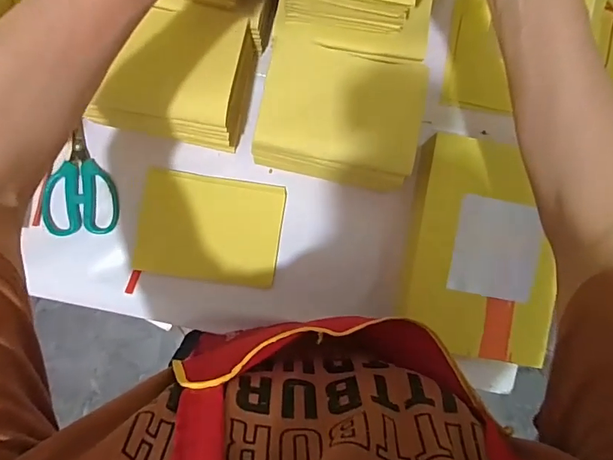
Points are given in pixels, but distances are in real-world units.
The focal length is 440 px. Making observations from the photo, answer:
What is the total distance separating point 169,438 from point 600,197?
297 mm

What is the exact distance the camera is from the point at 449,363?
0.941 feet

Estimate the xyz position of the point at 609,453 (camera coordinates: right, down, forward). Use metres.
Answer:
(0.141, 0.103, 0.211)

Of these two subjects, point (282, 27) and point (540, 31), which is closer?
point (540, 31)

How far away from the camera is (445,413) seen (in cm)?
25.3

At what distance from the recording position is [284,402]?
264 millimetres

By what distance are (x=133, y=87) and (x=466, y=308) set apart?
0.416m

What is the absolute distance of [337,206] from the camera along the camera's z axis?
0.513m

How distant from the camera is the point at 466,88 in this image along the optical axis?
0.560m

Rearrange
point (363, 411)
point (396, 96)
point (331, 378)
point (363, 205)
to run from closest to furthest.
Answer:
point (363, 411), point (331, 378), point (396, 96), point (363, 205)

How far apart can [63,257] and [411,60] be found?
43.3cm

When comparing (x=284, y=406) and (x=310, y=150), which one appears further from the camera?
(x=310, y=150)

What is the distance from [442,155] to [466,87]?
0.427ft

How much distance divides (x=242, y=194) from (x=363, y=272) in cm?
16.3

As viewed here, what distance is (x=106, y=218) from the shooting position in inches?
20.13

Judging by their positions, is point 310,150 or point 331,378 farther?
point 310,150

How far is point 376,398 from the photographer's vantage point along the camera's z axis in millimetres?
255

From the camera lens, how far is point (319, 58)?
18.10 inches

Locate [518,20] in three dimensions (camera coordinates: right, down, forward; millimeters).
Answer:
(140, -139, 299)

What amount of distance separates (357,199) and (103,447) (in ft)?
1.197

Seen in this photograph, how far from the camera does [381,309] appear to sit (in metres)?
0.509

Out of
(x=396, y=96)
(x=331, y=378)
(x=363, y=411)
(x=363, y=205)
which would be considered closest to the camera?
(x=363, y=411)

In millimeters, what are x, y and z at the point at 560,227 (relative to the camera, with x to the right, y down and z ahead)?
(175, -1, 312)
